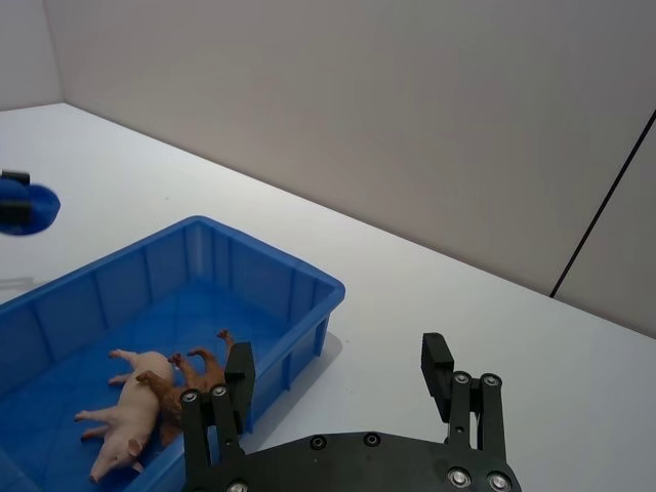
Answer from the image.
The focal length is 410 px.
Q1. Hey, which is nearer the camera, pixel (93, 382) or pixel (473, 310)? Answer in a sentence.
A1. Measured from the camera, the closer of pixel (93, 382) and pixel (473, 310) is pixel (93, 382).

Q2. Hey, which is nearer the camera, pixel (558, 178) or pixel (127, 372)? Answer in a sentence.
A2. Measured from the camera, the closer of pixel (558, 178) and pixel (127, 372) is pixel (127, 372).

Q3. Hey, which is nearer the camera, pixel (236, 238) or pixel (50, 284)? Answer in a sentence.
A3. Measured from the camera, the closer of pixel (236, 238) and pixel (50, 284) is pixel (50, 284).

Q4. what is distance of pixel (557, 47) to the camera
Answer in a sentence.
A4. From the lens, pixel (557, 47) is about 394 mm away.

